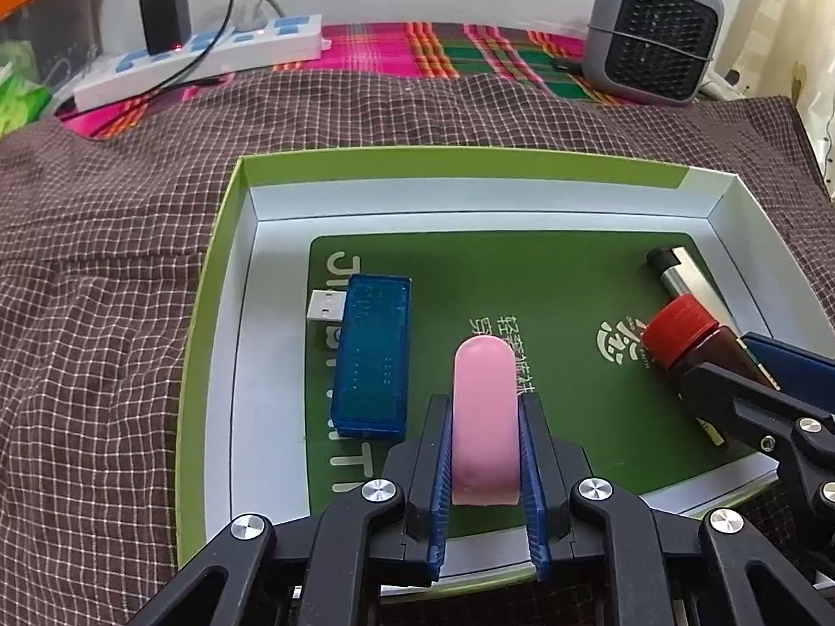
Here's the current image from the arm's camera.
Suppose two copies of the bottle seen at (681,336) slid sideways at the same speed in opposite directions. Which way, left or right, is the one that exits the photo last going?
Left.
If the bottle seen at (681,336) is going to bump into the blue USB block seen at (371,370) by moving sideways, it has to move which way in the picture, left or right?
Left.
